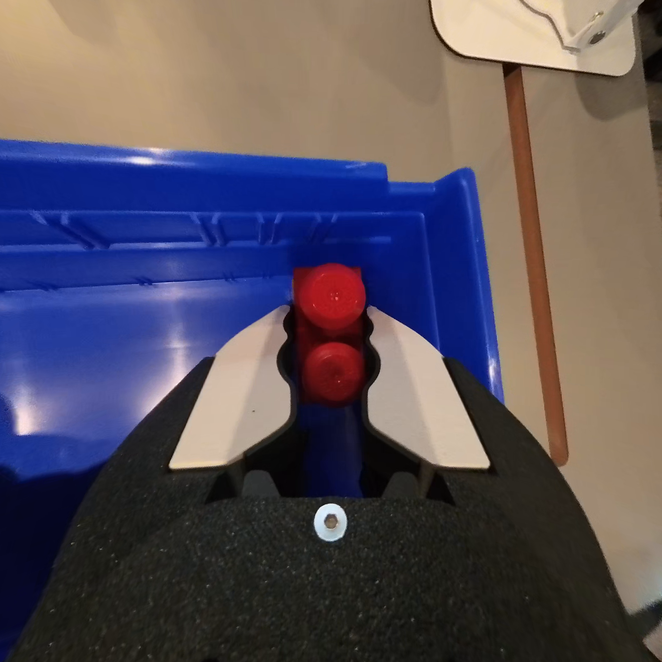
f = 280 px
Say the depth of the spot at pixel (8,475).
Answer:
14.5 cm
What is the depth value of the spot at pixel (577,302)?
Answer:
24.9 cm
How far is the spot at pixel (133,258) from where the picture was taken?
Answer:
12.8 cm
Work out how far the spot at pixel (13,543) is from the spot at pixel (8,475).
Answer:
3.5 cm
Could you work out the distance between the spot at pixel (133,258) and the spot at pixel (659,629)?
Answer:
56.4 cm
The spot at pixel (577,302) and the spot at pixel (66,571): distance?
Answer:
34.0 cm
